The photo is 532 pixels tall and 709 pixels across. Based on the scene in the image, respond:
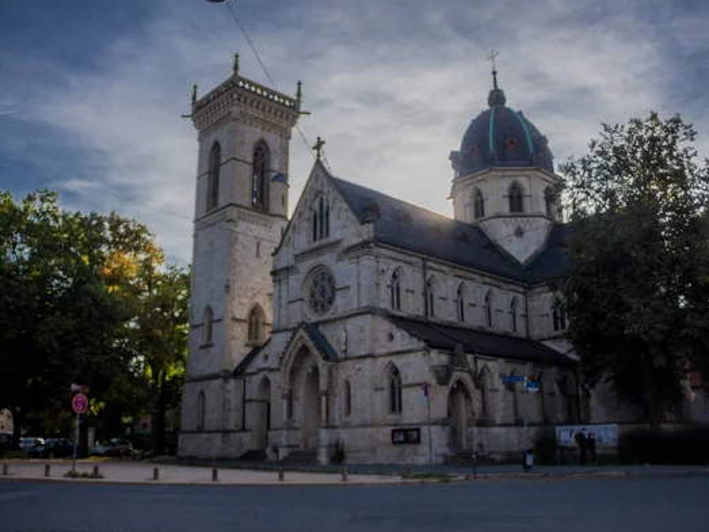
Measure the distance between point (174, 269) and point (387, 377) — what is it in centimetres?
2614

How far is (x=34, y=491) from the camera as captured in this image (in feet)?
61.8

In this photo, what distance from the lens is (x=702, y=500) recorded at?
46.2 feet

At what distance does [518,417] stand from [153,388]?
2881cm

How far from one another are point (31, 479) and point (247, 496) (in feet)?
34.9

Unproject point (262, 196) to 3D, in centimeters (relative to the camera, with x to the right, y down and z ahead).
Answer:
(-679, -514, 4938)

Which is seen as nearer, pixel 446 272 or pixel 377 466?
pixel 377 466

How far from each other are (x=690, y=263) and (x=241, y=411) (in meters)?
27.4

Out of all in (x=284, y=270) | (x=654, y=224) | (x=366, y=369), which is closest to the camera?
(x=654, y=224)

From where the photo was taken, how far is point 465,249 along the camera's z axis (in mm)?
44764

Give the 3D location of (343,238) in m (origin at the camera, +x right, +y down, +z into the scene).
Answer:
(-0.61, -1.57, 37.85)

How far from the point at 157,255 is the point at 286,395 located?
20014 millimetres

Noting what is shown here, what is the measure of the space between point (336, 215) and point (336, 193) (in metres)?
1.29

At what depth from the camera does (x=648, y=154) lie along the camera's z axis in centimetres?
3119

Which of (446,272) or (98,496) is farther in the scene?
(446,272)

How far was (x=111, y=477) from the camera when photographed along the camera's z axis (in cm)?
2536

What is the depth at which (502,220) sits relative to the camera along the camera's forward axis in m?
50.8

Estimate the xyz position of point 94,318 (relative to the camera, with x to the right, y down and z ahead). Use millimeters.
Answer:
(-15290, 3067, 39557)

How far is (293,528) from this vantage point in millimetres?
10986

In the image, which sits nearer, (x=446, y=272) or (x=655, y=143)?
(x=655, y=143)

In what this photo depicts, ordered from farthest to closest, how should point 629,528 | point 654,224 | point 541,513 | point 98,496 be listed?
1. point 654,224
2. point 98,496
3. point 541,513
4. point 629,528

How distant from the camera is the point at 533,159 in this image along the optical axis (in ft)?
169

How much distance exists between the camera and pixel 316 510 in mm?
13594
